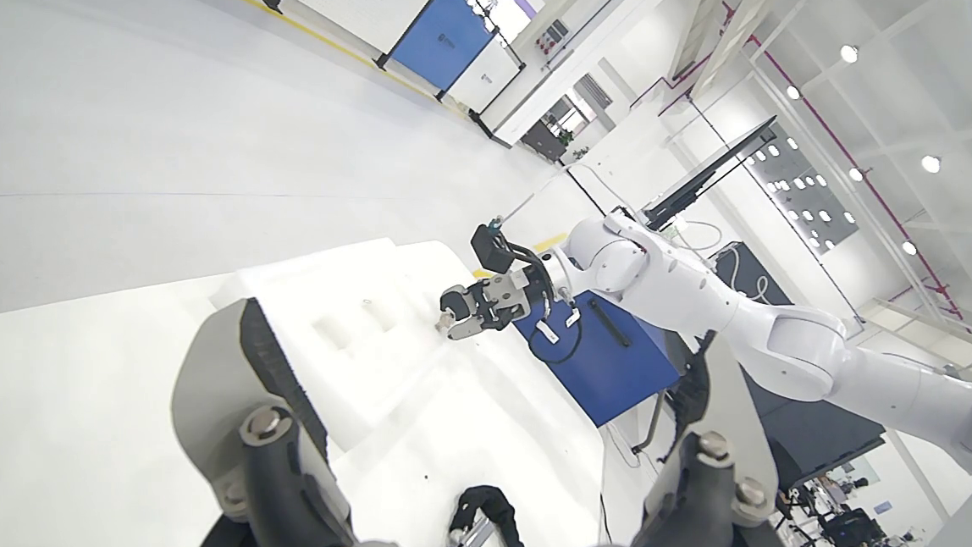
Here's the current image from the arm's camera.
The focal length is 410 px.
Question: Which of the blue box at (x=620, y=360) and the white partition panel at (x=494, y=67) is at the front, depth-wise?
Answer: blue box

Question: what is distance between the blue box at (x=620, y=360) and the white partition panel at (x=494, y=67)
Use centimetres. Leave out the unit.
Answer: 574.4

